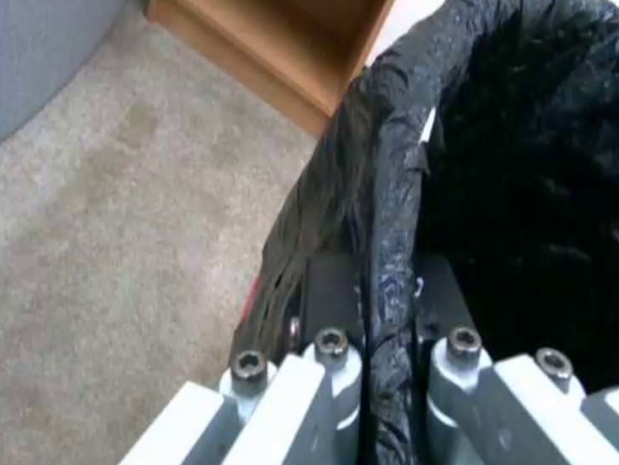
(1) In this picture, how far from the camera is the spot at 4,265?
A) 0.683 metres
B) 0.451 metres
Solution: B)
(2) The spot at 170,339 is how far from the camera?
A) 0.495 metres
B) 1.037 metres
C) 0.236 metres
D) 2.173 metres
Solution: A)
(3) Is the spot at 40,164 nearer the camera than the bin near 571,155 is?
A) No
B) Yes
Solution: A)
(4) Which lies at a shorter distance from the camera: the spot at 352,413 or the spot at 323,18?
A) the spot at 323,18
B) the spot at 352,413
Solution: B)
